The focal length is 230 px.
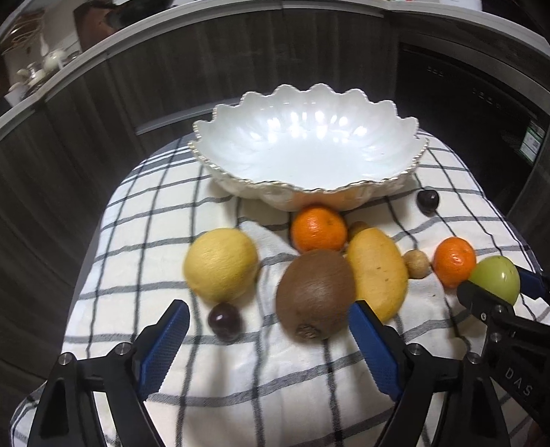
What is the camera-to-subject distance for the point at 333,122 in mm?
342

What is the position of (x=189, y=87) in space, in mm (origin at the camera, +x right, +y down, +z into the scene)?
(-282, -469, 641)

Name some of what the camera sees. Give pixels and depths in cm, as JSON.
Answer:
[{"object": "checked cloth", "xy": [271, 389], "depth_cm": 12.6}, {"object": "dark plum", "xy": [224, 320], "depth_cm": 14.5}, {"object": "yellow mango", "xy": [376, 270], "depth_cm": 15.0}, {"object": "white scalloped bowl", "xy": [308, 152], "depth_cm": 31.3}, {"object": "orange", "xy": [318, 228], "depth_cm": 17.7}, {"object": "yellow lemon", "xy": [220, 263], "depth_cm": 14.7}]

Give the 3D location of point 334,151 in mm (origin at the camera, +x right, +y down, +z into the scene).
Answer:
(85, -104, 309)

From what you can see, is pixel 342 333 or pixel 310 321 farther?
pixel 342 333

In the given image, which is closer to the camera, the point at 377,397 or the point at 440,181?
the point at 377,397

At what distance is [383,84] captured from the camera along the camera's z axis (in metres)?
0.696

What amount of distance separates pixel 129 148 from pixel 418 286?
97.8 cm

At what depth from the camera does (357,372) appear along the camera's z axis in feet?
0.420

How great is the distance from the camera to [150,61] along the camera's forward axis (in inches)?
20.88

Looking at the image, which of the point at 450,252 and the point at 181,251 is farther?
the point at 181,251

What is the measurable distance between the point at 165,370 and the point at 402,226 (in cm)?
23.8

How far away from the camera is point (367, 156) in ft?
0.945

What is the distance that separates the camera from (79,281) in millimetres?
681

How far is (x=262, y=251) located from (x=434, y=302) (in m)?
0.161

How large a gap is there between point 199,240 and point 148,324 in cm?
9.5

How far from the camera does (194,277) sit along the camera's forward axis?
0.147m

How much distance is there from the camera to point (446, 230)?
20.2cm
